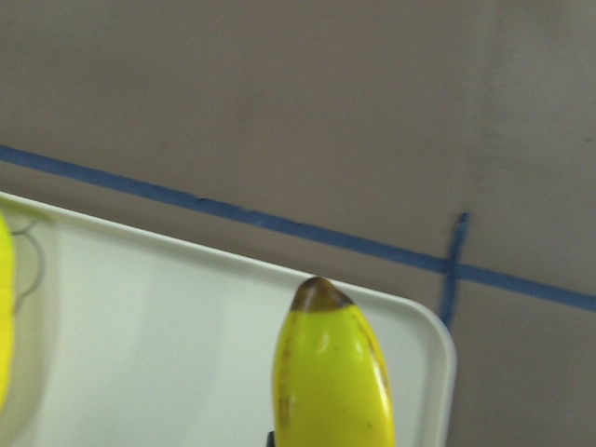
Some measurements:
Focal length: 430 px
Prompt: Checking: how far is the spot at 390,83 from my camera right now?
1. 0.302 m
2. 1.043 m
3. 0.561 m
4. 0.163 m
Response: 1. 0.302 m

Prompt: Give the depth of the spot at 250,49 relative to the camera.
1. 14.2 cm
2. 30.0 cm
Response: 2. 30.0 cm

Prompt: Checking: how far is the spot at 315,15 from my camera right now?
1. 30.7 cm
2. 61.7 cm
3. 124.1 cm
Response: 1. 30.7 cm

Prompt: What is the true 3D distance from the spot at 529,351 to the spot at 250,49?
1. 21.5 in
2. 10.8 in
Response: 2. 10.8 in

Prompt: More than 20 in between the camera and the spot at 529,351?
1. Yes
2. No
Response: 2. No

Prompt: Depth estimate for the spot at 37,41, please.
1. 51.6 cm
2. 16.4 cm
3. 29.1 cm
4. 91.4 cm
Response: 3. 29.1 cm

